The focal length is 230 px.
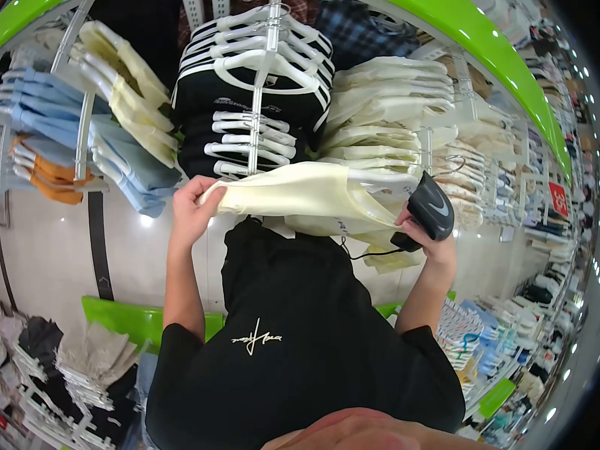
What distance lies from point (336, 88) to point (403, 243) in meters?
0.477

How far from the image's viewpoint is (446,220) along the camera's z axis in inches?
11.35

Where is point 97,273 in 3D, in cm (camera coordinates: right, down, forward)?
(-155.1, 38.6, 124.6)

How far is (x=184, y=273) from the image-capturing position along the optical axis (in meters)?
0.390

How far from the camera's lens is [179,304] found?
385 mm

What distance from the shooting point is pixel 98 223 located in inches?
47.54

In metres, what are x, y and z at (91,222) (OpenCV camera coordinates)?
(-1.530, -0.020, 1.189)

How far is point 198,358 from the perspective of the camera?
38.9cm

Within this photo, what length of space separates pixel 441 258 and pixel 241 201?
36.8 centimetres

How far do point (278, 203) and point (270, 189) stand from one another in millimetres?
35

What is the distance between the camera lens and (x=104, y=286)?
1.261 m

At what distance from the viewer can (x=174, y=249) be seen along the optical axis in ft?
1.202

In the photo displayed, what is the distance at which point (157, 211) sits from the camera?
59.9 centimetres

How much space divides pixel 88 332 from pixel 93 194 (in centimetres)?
106.0

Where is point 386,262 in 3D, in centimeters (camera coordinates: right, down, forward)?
(22.0, 9.3, 55.1)

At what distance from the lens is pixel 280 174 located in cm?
35.9
